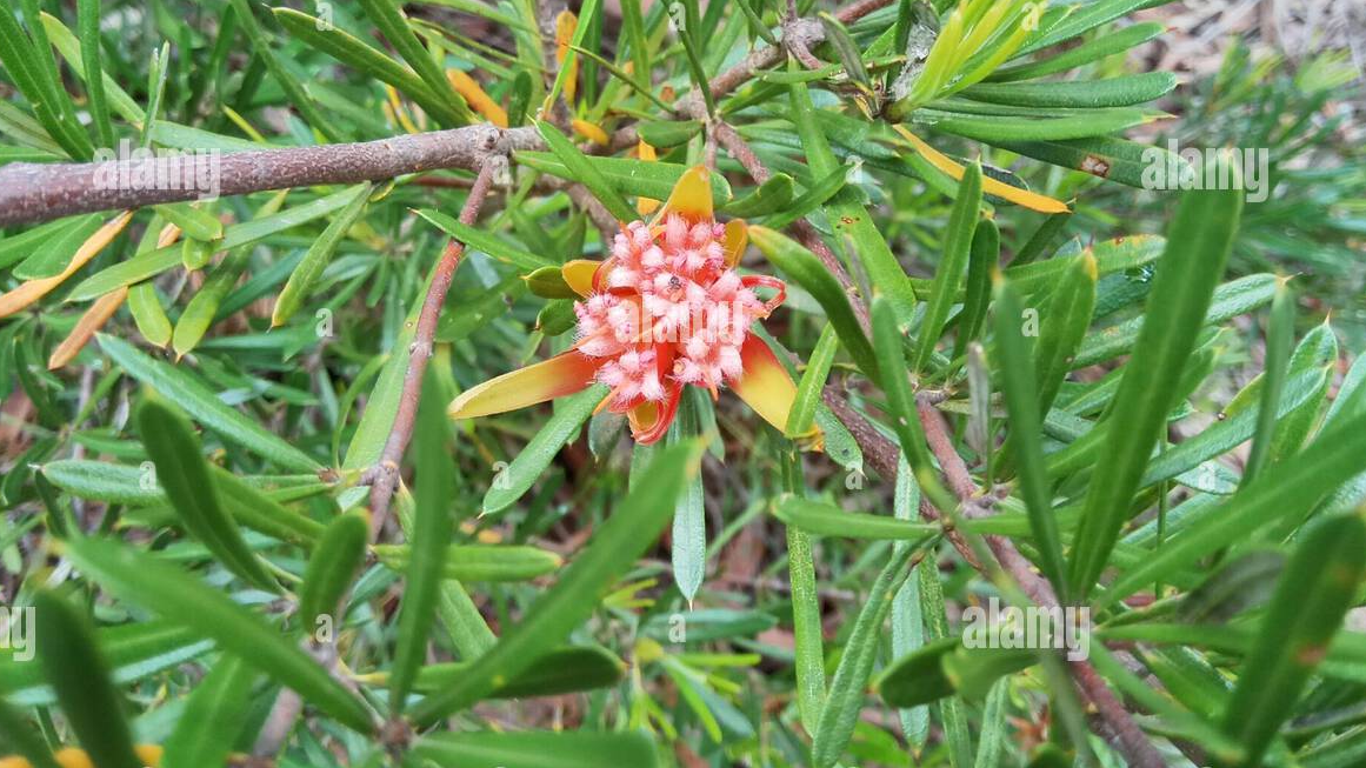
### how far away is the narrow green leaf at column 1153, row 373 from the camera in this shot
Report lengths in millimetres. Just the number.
117

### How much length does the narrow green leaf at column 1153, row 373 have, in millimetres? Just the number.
45

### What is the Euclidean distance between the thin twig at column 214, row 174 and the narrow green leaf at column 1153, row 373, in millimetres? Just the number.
131

